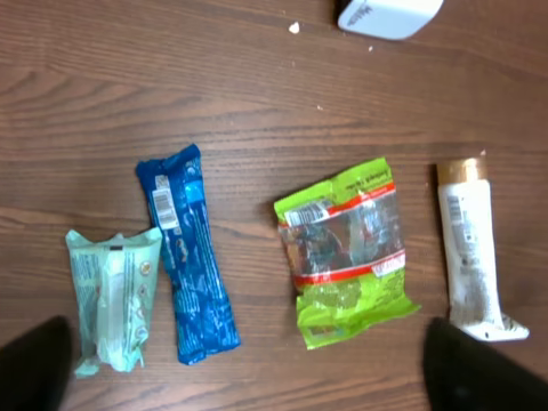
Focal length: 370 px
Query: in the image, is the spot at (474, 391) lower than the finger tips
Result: Yes.
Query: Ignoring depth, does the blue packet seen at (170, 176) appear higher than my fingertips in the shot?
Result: Yes.
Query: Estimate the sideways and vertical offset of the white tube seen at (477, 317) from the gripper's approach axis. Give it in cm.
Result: In the tool frame, pointing the fingers straight at the white tube seen at (477, 317) calls for a shift of 25.4 centimeters to the right and 21.0 centimeters down.
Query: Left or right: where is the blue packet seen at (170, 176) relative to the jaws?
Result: Left.
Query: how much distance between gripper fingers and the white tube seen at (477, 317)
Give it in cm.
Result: Estimated at 40.3 centimeters.
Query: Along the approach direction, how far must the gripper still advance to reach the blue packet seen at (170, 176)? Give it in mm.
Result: Estimated 237 millimeters.
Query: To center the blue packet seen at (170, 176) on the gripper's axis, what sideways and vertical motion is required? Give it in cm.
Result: It's 6.3 centimeters to the left and 4.9 centimeters down in the gripper's frame.
